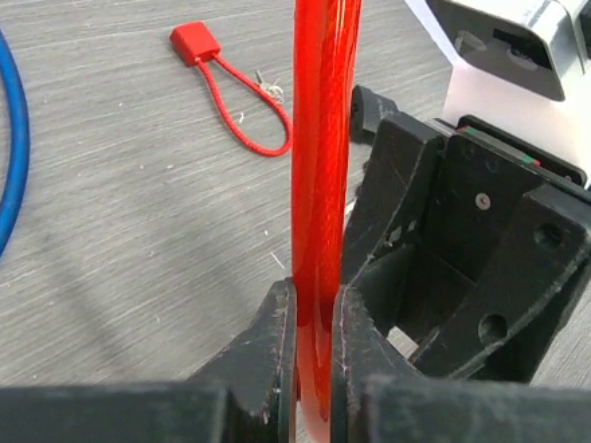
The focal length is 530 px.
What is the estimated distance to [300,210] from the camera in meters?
0.12

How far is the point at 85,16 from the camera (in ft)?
1.47

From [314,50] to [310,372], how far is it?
0.08m

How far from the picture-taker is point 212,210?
415mm

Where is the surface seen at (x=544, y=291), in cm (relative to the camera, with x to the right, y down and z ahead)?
(7.1, 2.0, 14.7)

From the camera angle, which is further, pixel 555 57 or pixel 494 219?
pixel 494 219

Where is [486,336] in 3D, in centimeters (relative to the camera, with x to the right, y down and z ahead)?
(5.9, 3.5, 15.8)

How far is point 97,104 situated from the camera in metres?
0.41

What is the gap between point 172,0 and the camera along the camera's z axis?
1.644 ft

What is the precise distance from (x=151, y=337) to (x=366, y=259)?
0.700 feet

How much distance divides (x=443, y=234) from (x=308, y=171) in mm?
92

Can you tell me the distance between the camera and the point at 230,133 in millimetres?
458

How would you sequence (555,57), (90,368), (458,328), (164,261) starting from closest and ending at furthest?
(555,57) → (458,328) → (90,368) → (164,261)

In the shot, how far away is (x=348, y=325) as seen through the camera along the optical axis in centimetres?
10.9

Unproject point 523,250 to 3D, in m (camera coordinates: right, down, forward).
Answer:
(0.067, 0.008, 0.151)

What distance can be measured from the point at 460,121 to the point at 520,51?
0.152 ft

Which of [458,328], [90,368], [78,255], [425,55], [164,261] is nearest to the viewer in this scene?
[458,328]

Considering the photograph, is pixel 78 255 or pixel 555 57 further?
pixel 78 255

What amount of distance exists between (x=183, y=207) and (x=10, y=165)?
118 mm

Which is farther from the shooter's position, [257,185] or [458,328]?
[257,185]

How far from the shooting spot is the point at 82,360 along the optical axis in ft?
1.07

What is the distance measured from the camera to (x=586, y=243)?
0.14 m

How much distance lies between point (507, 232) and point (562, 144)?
3.5 centimetres
